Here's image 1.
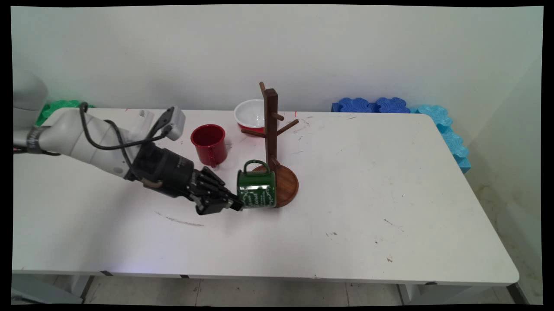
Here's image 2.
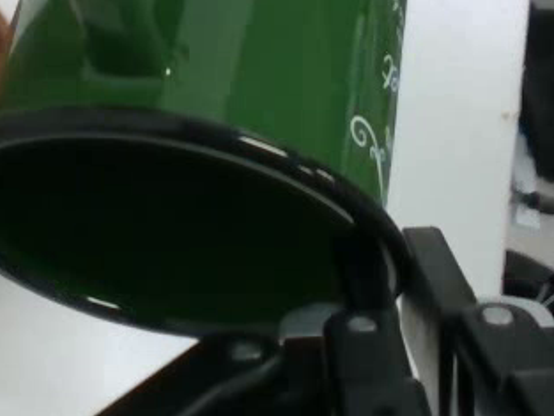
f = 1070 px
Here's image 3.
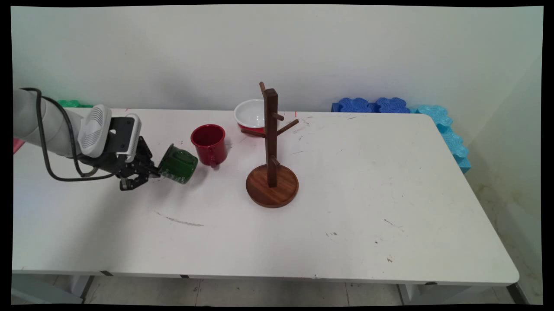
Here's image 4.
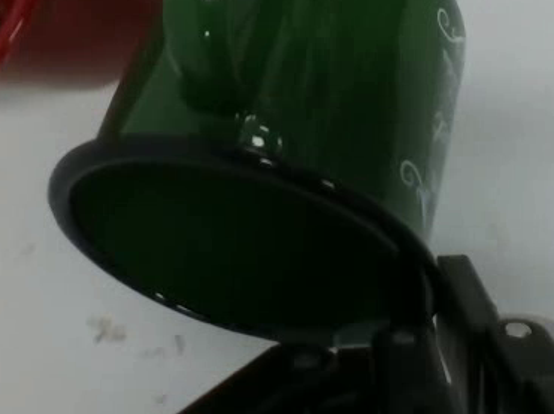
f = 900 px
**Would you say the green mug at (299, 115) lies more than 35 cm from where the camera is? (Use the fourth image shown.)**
no

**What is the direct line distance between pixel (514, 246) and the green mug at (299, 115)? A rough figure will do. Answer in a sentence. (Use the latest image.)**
As the crow flies, pixel (514, 246) to the green mug at (299, 115) is 14 cm.

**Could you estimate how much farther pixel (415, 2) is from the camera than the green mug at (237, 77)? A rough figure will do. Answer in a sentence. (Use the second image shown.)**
The depth of pixel (415, 2) exceeds that of the green mug at (237, 77) by 27 cm.

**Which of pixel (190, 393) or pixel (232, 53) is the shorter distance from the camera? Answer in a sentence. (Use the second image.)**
Between pixel (232, 53) and pixel (190, 393), the nearer to the camera turns out to be pixel (190, 393).

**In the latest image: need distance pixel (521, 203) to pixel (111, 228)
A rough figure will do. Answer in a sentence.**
In the real scene, pixel (521, 203) and pixel (111, 228) are separated by 14 cm, point to point.

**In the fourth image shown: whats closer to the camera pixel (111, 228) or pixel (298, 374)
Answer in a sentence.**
Of pixel (111, 228) and pixel (298, 374), the shallower in depth is pixel (298, 374).

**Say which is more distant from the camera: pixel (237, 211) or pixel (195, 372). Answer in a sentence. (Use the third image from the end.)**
Checking pixel (237, 211) against pixel (195, 372), the farther from the camera turns out to be pixel (237, 211).

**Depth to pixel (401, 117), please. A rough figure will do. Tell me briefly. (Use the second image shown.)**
The photo places pixel (401, 117) at a depth of 41 cm.

